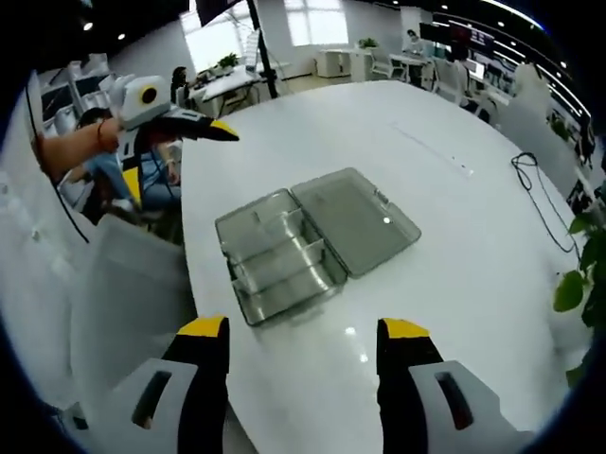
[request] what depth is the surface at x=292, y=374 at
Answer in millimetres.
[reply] 179
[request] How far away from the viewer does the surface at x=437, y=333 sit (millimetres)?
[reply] 178
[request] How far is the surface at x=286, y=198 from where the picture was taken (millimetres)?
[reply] 286
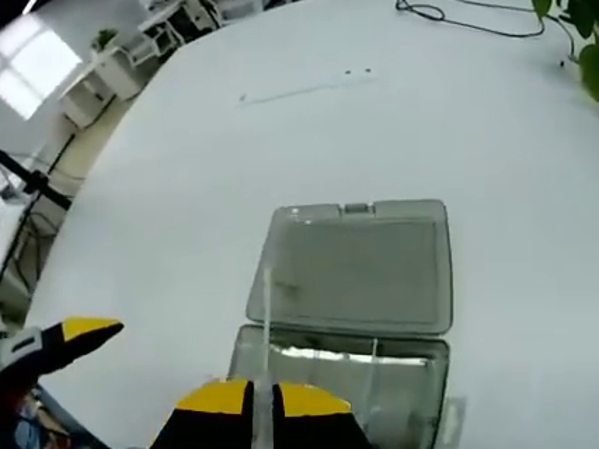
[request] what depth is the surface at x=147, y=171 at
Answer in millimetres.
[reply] 494
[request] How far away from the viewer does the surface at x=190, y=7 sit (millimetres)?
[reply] 2947
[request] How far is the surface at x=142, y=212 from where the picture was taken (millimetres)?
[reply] 434
